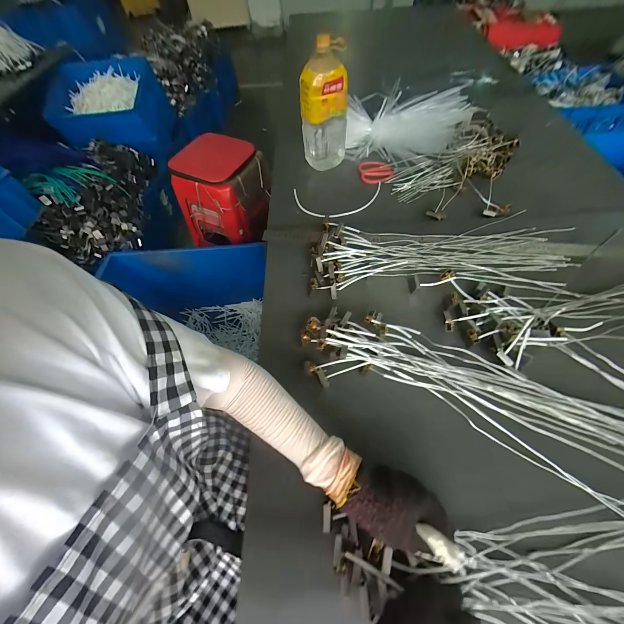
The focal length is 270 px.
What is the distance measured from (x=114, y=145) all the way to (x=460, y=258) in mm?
1927

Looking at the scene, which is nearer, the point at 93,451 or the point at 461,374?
the point at 93,451

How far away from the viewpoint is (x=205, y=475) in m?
0.426

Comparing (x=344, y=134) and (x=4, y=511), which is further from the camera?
(x=344, y=134)

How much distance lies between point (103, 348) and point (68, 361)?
0.022 meters

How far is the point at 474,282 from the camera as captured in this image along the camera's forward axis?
1.884 ft

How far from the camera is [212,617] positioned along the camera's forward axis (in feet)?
1.384

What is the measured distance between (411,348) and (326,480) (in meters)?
0.284

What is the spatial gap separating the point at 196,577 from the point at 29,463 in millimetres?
380

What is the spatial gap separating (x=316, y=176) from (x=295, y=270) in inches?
18.20

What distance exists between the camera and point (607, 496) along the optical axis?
0.391m

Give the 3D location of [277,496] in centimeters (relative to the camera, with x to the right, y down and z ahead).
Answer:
(-5.5, 29.6, 43.8)

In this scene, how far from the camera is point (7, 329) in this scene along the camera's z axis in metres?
0.151

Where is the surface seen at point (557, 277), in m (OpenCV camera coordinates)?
(0.543, -0.076, 0.602)

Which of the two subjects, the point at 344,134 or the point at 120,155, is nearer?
the point at 344,134

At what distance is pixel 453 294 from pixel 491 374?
169 millimetres

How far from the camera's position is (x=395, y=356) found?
1.558ft

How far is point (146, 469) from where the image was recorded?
216 mm

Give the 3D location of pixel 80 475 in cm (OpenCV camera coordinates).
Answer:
(-14.9, 10.5, 17.6)

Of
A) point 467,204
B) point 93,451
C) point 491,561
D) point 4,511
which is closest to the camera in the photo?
point 4,511

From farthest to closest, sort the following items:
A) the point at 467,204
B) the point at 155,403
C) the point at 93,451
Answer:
the point at 467,204
the point at 155,403
the point at 93,451

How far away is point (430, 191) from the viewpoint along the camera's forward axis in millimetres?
788

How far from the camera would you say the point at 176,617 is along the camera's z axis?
1.270 ft
